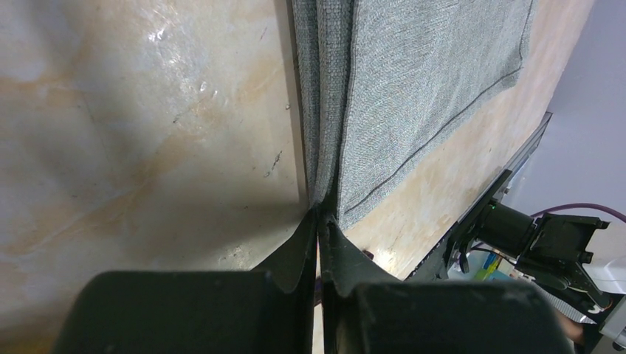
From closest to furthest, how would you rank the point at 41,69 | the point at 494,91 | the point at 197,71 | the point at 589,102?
the point at 41,69 → the point at 197,71 → the point at 494,91 → the point at 589,102

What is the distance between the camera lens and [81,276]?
0.277 feet

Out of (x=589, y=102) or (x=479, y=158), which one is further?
(x=589, y=102)

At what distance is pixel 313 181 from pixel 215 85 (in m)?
0.063

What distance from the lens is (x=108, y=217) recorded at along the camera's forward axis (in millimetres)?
83

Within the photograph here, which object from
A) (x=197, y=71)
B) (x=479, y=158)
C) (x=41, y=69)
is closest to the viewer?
(x=41, y=69)

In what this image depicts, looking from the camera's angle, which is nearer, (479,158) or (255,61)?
(255,61)

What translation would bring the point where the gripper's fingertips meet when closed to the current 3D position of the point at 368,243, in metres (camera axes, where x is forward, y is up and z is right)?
(0.073, -0.027, 0.035)

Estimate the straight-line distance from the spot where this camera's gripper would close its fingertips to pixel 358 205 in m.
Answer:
0.029

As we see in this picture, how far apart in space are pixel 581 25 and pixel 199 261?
601 mm

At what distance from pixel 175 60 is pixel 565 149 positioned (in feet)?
2.505

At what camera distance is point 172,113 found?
84 mm

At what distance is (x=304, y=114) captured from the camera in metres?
0.119

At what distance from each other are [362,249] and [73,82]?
7.35 inches

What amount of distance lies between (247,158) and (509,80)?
0.271m

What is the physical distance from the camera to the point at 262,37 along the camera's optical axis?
94mm

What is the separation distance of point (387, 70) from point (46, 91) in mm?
114

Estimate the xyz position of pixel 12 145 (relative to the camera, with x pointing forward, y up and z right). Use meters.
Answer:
(0.063, 0.006, -0.061)

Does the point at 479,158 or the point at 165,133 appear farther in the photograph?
the point at 479,158

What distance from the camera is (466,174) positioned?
340 millimetres

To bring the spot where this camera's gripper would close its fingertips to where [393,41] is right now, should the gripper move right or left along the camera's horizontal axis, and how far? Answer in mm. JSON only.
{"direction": "right", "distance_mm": 31}

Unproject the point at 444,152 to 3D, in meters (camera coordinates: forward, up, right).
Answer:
(0.258, 0.020, 0.102)

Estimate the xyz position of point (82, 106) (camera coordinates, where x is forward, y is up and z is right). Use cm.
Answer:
(6.9, 1.5, -5.1)

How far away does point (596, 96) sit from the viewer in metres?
0.555

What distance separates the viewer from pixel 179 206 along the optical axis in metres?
0.097

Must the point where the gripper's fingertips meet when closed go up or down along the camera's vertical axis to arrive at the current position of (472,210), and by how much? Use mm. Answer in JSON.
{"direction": "down", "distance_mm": 27}

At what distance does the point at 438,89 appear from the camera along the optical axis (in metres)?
0.188
